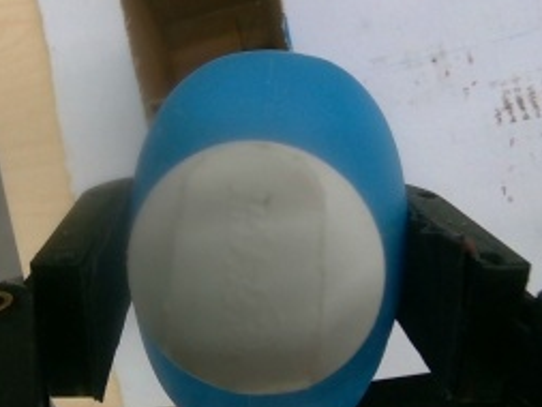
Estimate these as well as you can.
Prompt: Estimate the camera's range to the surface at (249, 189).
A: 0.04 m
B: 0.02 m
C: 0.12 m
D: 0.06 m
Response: D

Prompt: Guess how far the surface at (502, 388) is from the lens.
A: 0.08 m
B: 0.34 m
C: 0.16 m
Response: A

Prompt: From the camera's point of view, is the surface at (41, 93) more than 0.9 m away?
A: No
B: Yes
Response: A

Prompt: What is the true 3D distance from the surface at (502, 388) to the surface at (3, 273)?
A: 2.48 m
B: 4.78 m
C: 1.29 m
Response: C

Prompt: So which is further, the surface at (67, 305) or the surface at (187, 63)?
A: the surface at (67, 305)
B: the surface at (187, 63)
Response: B

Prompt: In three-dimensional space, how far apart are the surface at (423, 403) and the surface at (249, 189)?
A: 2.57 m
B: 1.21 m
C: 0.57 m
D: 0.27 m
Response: C

